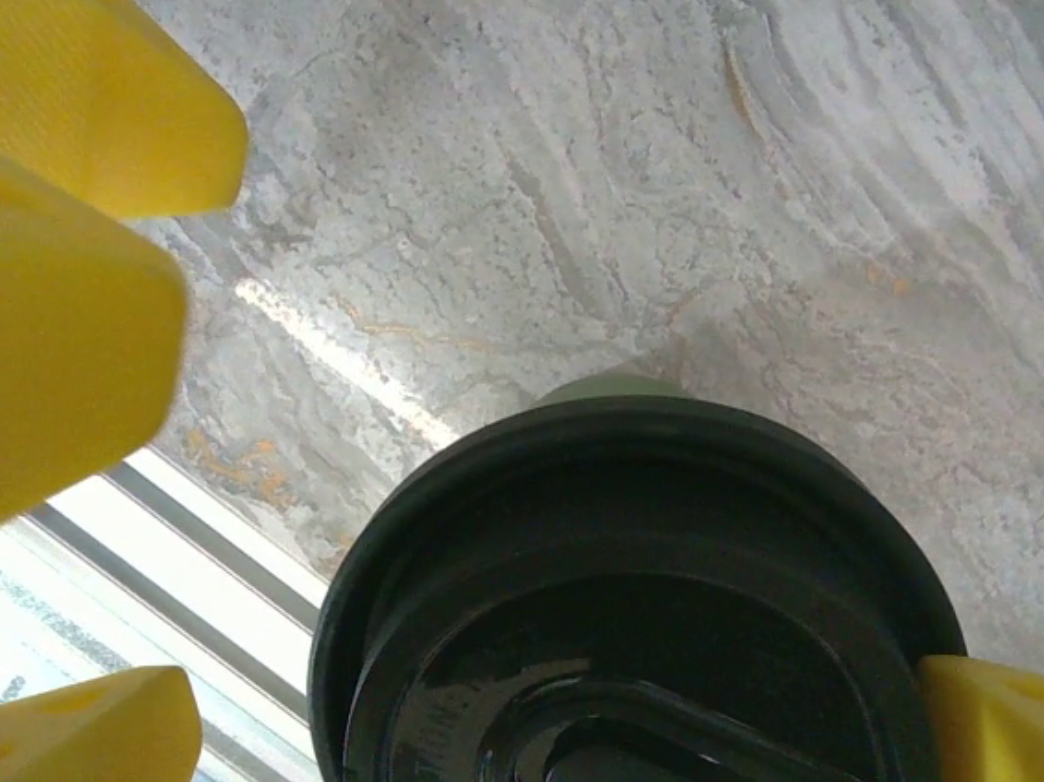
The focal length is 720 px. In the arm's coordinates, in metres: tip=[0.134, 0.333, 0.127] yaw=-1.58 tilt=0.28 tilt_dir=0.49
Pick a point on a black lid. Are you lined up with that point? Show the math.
Black lid: at (629, 629)
Spot straight below the gripper: (552, 695)
Offset right in the picture ≈ 0.010 m
Offset up in the picture ≈ 0.015 m
Picture right, in the arm's axes = (cos(yaw), sin(yaw)) = (cos(-1.58), sin(-1.58)) = (-0.009, -1.000)
Picture up, in the arm's axes = (-sin(yaw), cos(yaw)) = (1.000, -0.009)
Move = offset right × picture right + offset up × picture up = 0.010 × (-0.009, -1.000) + 0.015 × (1.000, -0.009) = (0.015, -0.010) m
Goal = tip + move = (0.134, 0.333) + (0.015, -0.010) = (0.149, 0.323) m
Distance to move = √(0.015² + (-0.010)²) = 0.018 m
Lined up (within 0.02 m)? 0.018 < 0.02, so yes
